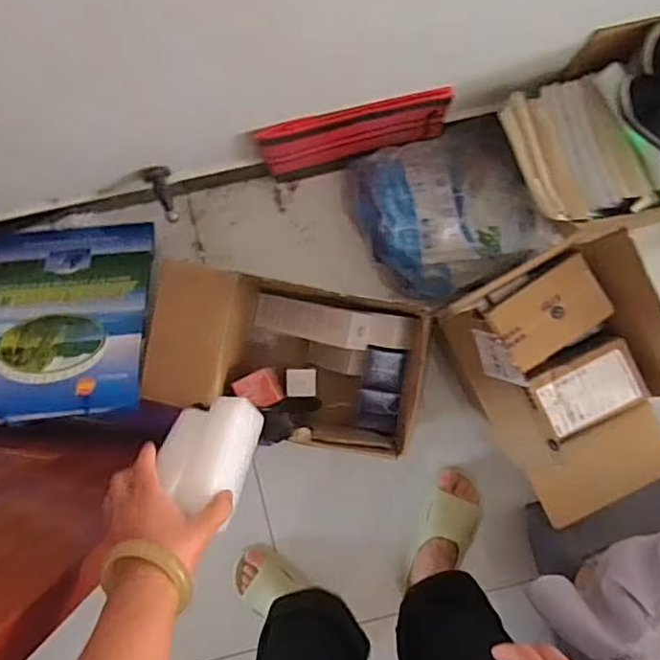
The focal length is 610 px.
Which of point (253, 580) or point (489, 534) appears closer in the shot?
point (253, 580)

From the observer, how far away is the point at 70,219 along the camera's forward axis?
1040 mm

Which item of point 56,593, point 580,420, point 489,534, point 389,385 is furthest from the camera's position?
point 489,534

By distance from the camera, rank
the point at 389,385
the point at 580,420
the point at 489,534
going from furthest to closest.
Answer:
1. the point at 489,534
2. the point at 389,385
3. the point at 580,420

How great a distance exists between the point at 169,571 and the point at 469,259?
0.69 meters

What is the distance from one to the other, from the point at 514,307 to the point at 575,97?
1.025 feet

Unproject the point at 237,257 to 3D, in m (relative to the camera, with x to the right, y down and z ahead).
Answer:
(-0.157, -0.124, 1.068)

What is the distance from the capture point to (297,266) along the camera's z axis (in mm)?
1070

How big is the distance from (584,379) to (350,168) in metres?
0.50

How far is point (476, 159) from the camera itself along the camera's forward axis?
988mm

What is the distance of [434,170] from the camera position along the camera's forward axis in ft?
3.23

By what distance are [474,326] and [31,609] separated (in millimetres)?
578

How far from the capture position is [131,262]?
1.01 meters

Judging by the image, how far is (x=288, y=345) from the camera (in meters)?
1.04

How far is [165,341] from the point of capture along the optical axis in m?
0.89

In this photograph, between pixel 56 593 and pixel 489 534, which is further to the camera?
pixel 489 534

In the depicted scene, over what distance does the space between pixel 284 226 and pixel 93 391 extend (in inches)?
15.89

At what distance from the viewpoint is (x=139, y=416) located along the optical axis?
0.89 m

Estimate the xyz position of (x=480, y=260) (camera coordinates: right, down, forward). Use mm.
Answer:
(246, -114, 982)

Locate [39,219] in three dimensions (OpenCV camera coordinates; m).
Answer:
(-0.464, -0.176, 1.037)

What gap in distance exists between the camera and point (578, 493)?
2.804 feet

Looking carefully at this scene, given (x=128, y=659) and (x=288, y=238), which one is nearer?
(x=128, y=659)

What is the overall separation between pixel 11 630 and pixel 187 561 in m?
0.12
